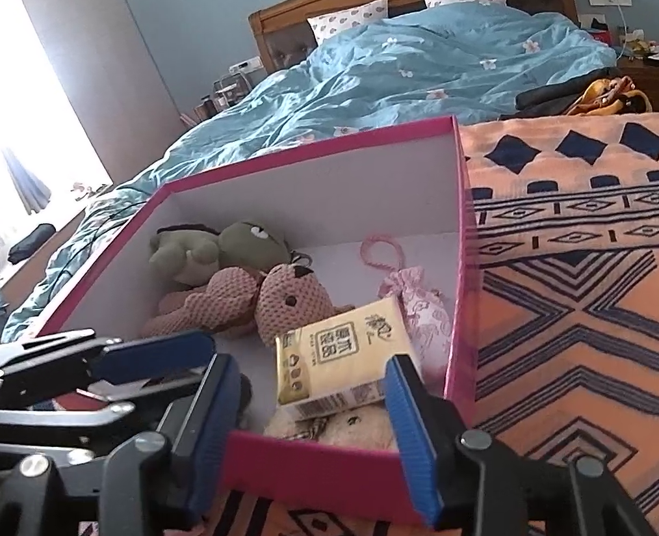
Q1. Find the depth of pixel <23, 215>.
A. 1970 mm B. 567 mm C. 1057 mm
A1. A

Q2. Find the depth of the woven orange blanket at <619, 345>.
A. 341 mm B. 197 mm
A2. B

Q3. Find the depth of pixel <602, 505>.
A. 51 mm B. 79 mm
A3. A

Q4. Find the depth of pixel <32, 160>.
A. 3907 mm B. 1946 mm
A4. B

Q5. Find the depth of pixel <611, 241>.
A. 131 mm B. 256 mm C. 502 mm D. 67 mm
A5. B

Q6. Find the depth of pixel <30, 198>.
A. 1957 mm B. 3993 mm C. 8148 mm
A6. A

